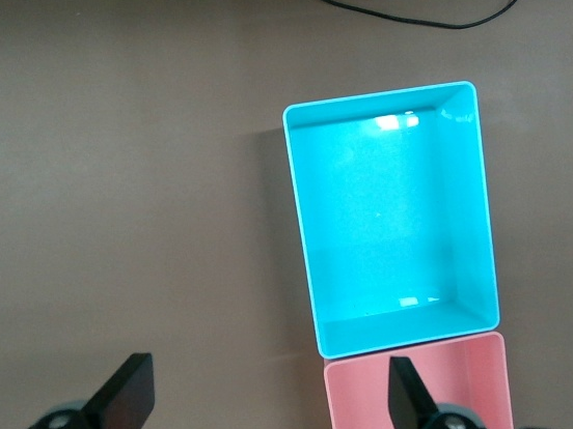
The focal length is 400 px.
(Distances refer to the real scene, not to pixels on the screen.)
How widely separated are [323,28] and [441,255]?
1.233 ft

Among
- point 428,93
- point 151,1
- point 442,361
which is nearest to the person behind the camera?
point 428,93

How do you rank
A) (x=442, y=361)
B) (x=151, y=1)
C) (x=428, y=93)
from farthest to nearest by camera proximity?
(x=442, y=361) > (x=151, y=1) > (x=428, y=93)

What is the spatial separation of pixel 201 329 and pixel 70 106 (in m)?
0.367

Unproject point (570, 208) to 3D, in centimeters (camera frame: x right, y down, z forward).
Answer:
(43.8, -0.9, 59.9)

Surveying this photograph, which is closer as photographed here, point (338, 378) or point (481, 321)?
point (481, 321)

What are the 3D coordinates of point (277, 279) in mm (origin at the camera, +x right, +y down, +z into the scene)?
(-13, 96, 594)

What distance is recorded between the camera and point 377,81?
0.579 metres

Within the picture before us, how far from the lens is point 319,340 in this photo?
0.496 m

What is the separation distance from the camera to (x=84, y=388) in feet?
1.952

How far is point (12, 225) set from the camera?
0.577m

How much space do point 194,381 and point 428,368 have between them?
0.356m

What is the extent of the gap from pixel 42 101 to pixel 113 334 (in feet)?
1.132

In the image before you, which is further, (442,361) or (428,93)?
(442,361)

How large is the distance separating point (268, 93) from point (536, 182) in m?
0.425

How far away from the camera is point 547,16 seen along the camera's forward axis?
22.81 inches

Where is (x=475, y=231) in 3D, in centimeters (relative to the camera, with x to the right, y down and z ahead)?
(25.2, 2.3, 52.3)

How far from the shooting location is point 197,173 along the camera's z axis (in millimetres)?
580

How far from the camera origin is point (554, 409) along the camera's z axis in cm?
61.9

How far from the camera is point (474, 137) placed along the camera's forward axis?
49.3 centimetres

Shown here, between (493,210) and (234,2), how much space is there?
487 millimetres

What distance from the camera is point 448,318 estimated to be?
54.7cm

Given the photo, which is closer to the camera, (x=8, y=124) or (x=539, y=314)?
(x=8, y=124)
